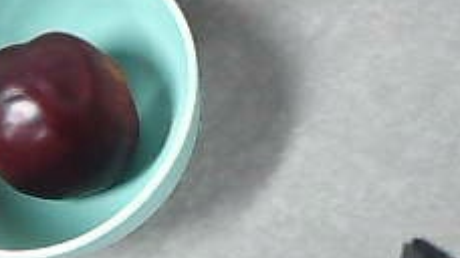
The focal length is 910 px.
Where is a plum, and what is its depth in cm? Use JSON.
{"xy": [51, 101], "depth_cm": 31.1}
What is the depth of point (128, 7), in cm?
36.0
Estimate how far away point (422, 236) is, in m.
0.32
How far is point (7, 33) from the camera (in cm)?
38.0
